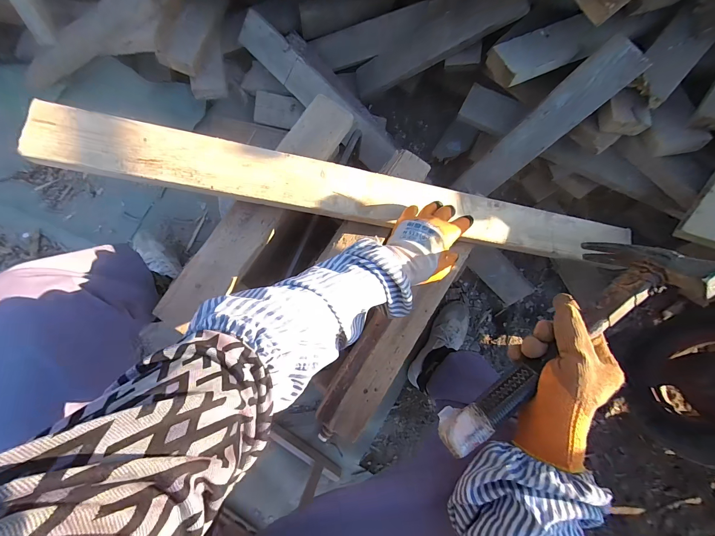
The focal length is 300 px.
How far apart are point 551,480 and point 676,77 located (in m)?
0.729

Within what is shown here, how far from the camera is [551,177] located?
79.4cm

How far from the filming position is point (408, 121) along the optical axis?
38.26 inches

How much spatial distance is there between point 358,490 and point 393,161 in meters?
0.565

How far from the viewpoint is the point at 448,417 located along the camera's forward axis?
1.115 ft

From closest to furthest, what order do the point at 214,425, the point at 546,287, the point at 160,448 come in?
1. the point at 160,448
2. the point at 214,425
3. the point at 546,287

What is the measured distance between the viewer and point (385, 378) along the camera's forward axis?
1.848ft

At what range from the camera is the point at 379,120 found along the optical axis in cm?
87.7

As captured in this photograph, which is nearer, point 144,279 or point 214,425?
point 214,425

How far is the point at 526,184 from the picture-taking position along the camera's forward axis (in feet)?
2.908

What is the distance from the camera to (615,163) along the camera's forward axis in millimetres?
685

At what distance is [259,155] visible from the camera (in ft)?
1.619

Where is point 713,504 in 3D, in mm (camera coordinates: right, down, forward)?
(1013, 673, 863)

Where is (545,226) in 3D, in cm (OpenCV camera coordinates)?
(37.1, -8.1, 59.9)

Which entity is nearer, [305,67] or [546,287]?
[305,67]

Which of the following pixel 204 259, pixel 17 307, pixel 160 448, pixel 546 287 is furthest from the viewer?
pixel 546 287

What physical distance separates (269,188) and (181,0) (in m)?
0.633

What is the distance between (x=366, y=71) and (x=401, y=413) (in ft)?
3.149

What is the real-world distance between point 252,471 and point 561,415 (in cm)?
78.0

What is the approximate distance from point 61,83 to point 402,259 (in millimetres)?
995

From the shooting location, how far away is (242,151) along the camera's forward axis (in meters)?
0.485

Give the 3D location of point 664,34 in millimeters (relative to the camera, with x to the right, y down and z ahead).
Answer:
(561, -427, 554)

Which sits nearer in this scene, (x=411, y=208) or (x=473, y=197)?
(x=411, y=208)
